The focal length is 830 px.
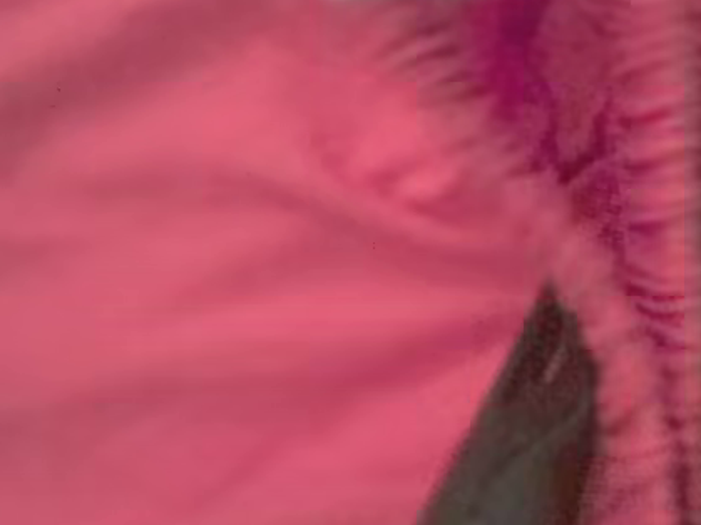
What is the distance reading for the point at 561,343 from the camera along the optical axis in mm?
85

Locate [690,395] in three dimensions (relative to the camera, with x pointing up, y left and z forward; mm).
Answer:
(-13, -31, 74)

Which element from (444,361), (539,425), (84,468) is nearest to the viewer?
(539,425)

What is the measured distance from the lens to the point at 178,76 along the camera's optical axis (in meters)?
0.136

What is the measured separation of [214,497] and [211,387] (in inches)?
0.58

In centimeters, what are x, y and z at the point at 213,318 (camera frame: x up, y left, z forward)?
(-0.7, 1.8, 12.5)

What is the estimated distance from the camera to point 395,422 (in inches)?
4.28

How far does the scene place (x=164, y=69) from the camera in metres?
0.137

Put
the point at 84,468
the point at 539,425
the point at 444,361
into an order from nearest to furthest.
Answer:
the point at 539,425 < the point at 444,361 < the point at 84,468

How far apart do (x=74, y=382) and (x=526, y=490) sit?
0.282 feet

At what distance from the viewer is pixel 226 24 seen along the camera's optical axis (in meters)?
0.131

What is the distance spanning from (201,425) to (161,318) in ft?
0.054

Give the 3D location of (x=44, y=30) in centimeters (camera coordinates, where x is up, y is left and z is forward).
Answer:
(3.7, 4.6, 14.9)

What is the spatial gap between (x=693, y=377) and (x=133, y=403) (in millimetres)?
83

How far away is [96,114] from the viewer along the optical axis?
5.70 inches

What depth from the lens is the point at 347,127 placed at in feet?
0.386

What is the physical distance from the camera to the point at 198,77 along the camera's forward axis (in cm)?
13.4

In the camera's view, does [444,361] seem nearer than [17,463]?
Yes

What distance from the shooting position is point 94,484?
0.137 metres

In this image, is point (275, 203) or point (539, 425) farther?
point (275, 203)

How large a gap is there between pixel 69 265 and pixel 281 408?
4.6cm

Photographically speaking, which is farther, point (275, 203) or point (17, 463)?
point (17, 463)

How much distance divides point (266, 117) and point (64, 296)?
43 mm
